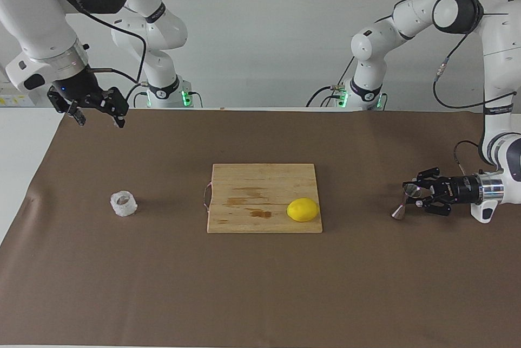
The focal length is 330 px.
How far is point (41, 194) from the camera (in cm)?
101.5
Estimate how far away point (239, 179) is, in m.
1.04
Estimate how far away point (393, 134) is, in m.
1.18
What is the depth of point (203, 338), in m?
0.79
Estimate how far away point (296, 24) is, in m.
1.64
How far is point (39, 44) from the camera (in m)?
0.52
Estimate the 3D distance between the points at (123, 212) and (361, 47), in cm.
91.7
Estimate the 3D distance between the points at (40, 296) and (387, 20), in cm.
131.8
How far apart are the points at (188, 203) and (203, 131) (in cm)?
29.3
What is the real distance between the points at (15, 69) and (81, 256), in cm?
53.7
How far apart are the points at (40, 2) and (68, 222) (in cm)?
66.6
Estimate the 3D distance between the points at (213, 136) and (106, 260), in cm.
52.0
